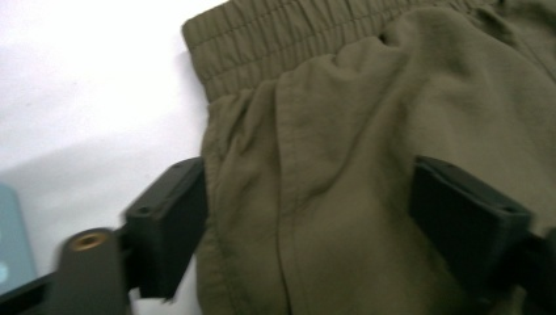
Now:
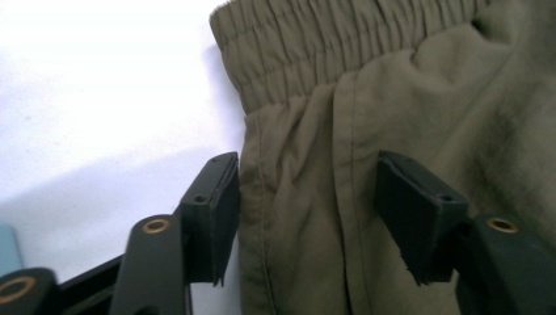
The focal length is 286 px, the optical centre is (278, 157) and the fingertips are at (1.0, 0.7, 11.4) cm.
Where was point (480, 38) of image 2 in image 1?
[385, 47]
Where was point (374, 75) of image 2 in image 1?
[305, 73]
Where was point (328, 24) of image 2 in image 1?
[271, 34]
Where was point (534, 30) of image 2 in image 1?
[422, 41]
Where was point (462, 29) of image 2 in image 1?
[371, 40]
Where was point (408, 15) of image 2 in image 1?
[331, 29]
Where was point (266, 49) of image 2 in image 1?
[224, 53]
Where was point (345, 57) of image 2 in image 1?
[284, 59]
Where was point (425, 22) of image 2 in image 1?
[343, 35]
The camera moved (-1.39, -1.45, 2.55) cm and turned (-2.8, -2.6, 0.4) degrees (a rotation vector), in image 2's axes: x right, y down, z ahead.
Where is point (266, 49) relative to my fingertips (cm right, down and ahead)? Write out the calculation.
In image 1: (224, 53)
Lens distortion: small
Without the rotation = (224, 53) rotated by (2.8, 2.6, -0.4) degrees = (236, 38)
Disparity in x = 236 − 266 = -30 px
Pixels from centre = 236 − 278 = -42 px
Depth = (focal length × move right − pixels from centre × move ahead) ÷ disparity = (286 × (-1.39) − (-42) × 2.55) ÷ (-30) = (-397.54 − (-107.1)) ÷ (-30) = -290.44 ÷ (-30) = 9.7 cm
Right of the camera = (x − centre x) × depth ÷ focal length = (266 − 278) × 9.7 ÷ 286 = -0.4 cm
Down from the camera = (y − centre y) × depth ÷ focal length = (49 − 157) × 9.7 ÷ 286 = -3.7 cm
From the fingertips = (right, down, depth) − fingertips = (-0.4, -3.7, 9.7) − (1.0, 0.7, 11.4) = (-1.4, -4.4, -1.7) cm
Between the fingers? no
